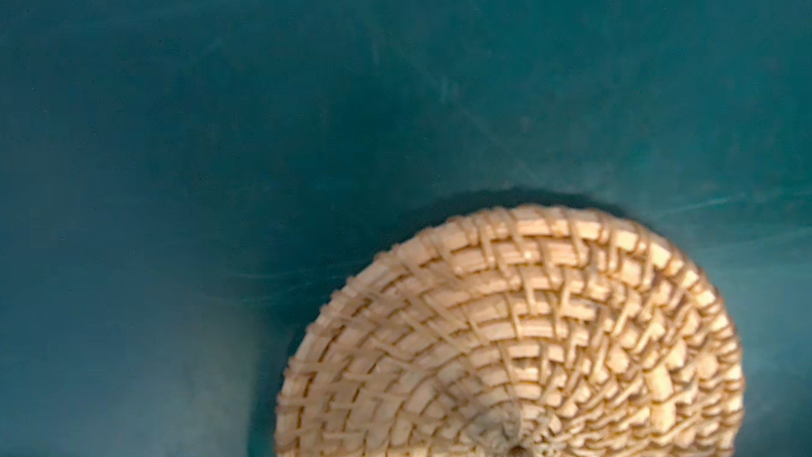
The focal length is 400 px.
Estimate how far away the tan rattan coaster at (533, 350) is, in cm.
8.9
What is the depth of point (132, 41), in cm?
6.6
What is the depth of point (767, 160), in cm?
7.6
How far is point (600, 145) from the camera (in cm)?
7.4
